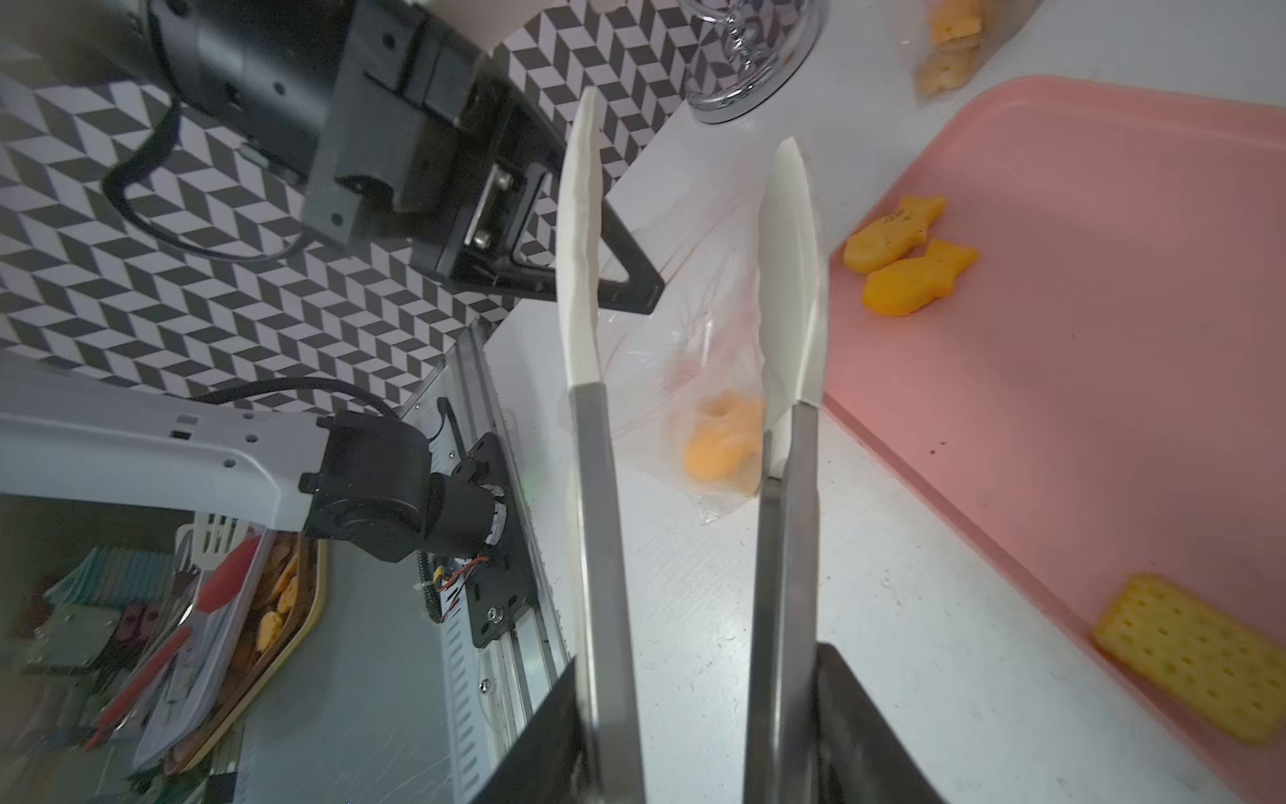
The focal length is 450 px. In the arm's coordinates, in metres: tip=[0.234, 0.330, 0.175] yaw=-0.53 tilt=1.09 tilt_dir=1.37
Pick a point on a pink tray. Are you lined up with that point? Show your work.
Pink tray: at (1074, 400)
Going straight down, the gripper lands at: (852, 692)
Error right in the picture ≈ 0.121 m
Error up in the picture ≈ 0.109 m
Picture right, in the arm's axes = (cos(yaw), sin(yaw)) = (cos(-0.53), sin(-0.53)) = (0.863, -0.506)
Picture up, in the arm's axes = (-sin(yaw), cos(yaw)) = (0.506, 0.863)
Move = error right * picture right + error up * picture up = 0.121 * (0.863, -0.506) + 0.109 * (0.506, 0.863) = (0.160, 0.033) m
Goal = tip + move = (0.234, 0.330) + (0.160, 0.033) = (0.394, 0.363) m
Distance to move = sqrt(0.160^2 + 0.033^2) = 0.163 m
Lined up (within 0.02 m)? 0.163 >= 0.02, so no
